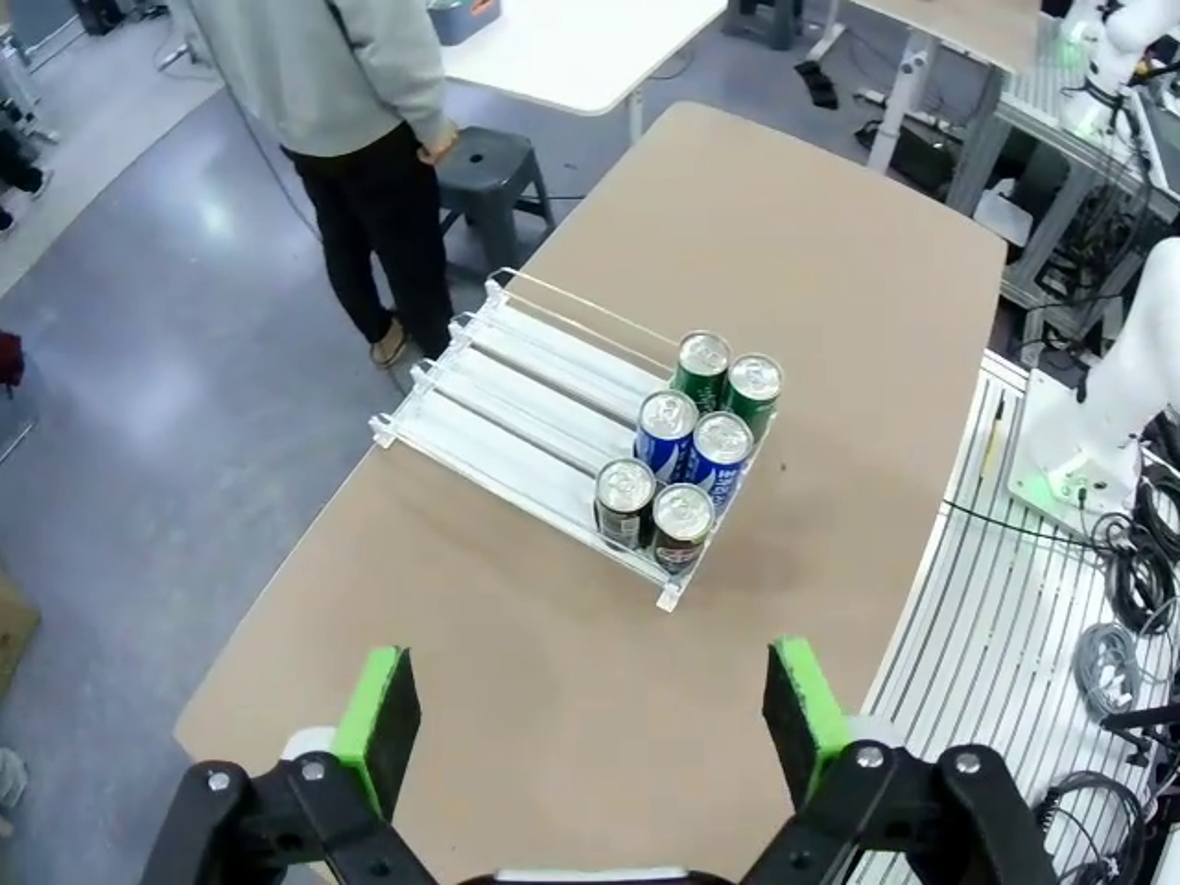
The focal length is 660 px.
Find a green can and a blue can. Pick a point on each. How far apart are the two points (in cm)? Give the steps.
Green can: pixel (756, 377), depth ≈ 59.7 cm
Blue can: pixel (670, 415), depth ≈ 58.0 cm
Offset across the image ≈ 9.1 cm
Depth offset = 59.7 - 58.0 = 1.7 cm
Distance = sqrt(offset across the image^2 + depth offset^2) = sqrt(9.1^2 + 1.7^2) = 9.3 cm
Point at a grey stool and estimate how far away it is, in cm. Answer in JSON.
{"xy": [489, 170], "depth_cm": 162.6}
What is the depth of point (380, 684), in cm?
12.1
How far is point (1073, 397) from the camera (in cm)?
75.6
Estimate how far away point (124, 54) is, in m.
2.998
